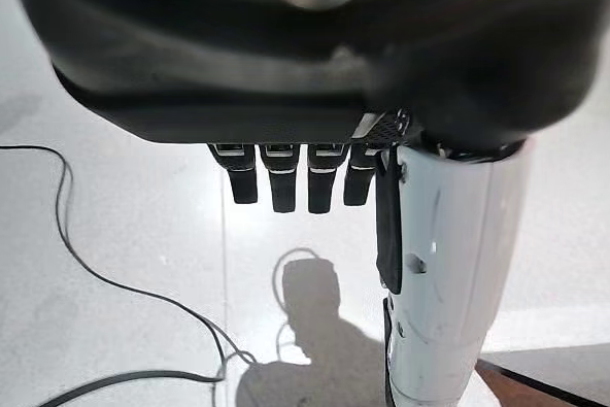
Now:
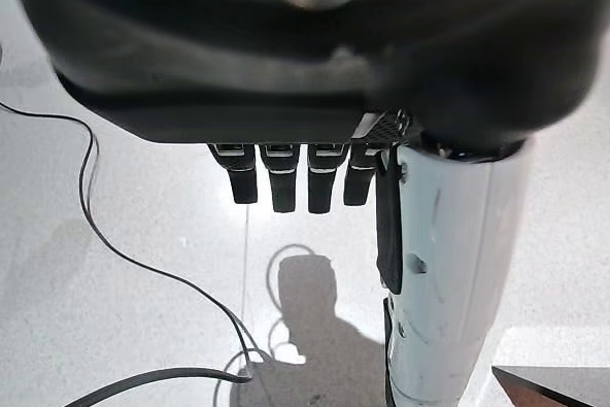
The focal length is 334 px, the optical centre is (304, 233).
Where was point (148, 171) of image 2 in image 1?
[123, 193]
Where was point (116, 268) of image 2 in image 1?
[99, 292]
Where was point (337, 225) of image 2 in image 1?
[311, 231]
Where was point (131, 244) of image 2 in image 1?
[111, 268]
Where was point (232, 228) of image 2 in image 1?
[211, 242]
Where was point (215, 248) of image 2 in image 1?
[194, 264]
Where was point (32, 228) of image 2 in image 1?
[11, 259]
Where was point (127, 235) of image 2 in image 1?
[106, 258]
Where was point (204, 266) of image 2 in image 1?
[184, 282]
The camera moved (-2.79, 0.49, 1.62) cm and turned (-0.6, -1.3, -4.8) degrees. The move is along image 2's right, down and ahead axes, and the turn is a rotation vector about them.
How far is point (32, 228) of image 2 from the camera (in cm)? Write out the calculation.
Same point in image 1: (11, 259)
Lens distortion: small
Without the rotation = (11, 259) rotated by (0.6, 1.3, 4.8) degrees = (23, 231)
Disparity in x = 23 - 32 = -9 px, too small to triangulate
Depth by eye: about 56.7 cm
